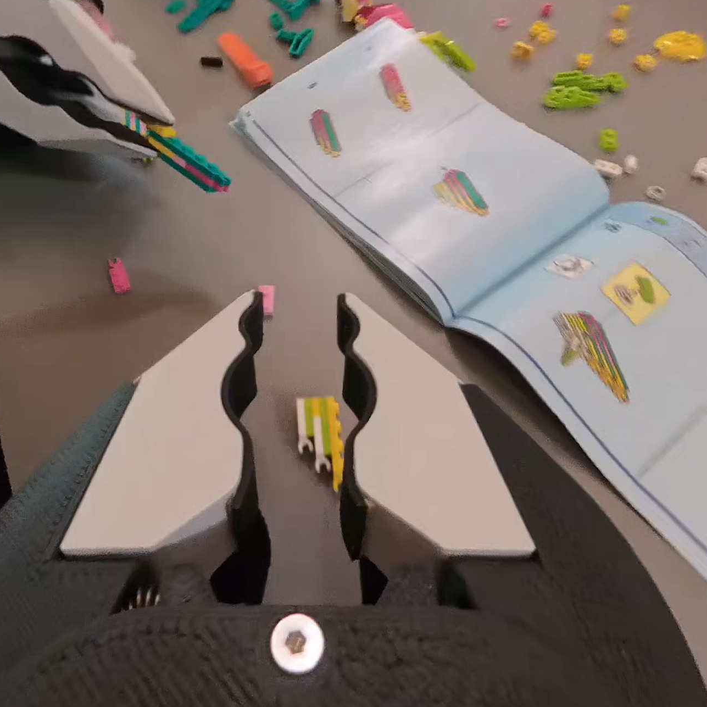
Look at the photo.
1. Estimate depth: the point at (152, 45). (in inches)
12.6
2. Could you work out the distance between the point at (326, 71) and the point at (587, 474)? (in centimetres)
27.3
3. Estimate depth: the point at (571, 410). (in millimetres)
194
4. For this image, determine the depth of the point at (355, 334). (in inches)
4.6
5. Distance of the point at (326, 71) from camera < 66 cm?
yes
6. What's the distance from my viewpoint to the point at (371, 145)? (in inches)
10.5
